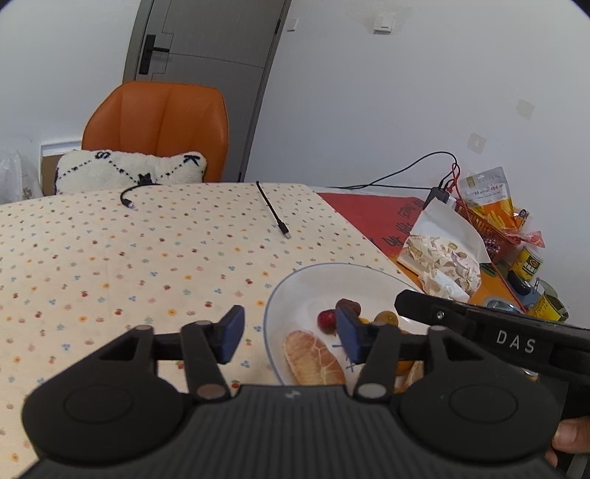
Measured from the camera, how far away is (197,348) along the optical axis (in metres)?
0.080

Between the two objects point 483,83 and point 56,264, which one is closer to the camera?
point 56,264

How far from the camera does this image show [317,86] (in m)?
1.191

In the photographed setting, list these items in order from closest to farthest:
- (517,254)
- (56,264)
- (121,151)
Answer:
(56,264)
(517,254)
(121,151)

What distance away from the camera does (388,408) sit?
0.174 feet

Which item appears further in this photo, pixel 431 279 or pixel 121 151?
pixel 121 151

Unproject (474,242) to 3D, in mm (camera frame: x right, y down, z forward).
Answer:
(277, -5, 351)

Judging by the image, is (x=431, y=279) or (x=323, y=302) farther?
(x=431, y=279)

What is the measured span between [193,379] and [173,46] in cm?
166.7

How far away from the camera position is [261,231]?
389mm

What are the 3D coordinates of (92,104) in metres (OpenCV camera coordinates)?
(-1.093, -0.777, 1.054)

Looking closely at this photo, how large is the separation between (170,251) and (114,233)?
0.283 ft

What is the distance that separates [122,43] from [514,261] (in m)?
1.909

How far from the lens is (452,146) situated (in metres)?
0.728

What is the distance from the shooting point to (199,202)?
417 mm

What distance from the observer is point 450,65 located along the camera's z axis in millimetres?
649

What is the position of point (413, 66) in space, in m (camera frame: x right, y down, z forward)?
(0.440, -0.653, 0.768)

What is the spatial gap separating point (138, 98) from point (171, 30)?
825 mm

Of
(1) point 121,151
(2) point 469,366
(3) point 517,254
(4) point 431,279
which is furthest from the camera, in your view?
(1) point 121,151

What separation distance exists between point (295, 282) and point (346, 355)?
0.279 ft

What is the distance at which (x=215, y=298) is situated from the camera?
263 mm

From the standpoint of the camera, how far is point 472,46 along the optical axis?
560 mm

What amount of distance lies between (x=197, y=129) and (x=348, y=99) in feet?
2.222
